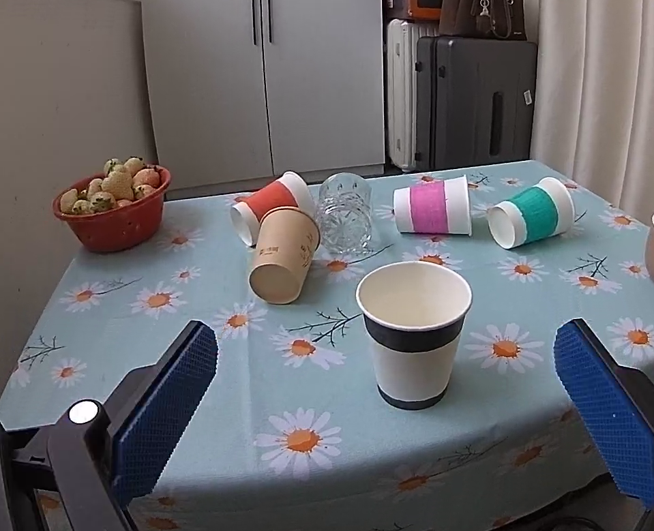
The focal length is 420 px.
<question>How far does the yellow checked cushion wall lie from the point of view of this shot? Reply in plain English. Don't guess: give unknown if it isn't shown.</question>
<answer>unknown</answer>
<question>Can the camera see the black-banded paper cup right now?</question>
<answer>yes</answer>
